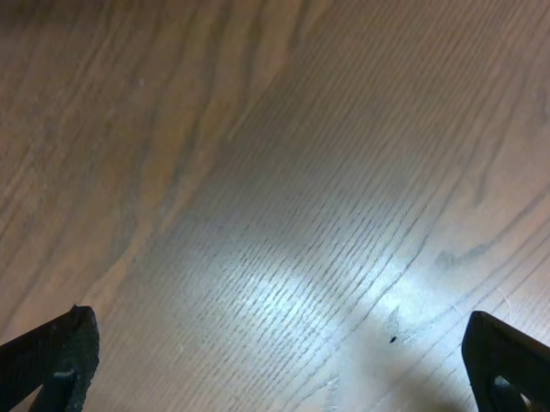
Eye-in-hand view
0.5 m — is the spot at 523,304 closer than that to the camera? yes
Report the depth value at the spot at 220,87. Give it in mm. 225 mm
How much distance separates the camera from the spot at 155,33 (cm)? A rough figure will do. 21 cm
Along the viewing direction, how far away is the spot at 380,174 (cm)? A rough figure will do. 26 cm
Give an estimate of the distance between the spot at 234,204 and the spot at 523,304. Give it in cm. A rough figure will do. 26 cm
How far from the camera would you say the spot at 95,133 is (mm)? 220 mm
